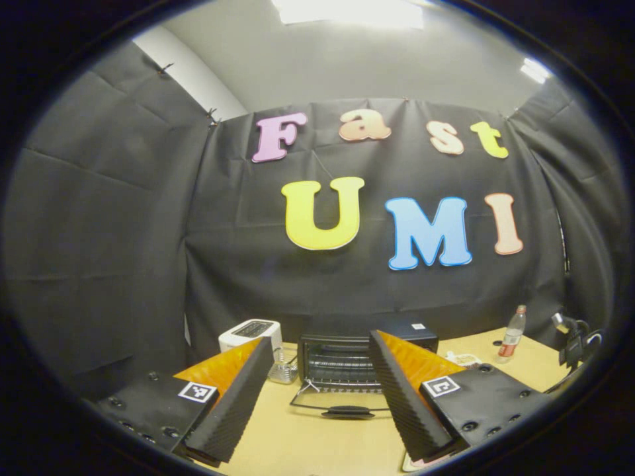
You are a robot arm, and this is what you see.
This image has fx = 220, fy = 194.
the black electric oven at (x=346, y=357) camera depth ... 59.3 cm.
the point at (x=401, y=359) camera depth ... 9.5 cm.
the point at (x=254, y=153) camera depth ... 105.7 cm.
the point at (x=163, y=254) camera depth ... 74.7 cm.
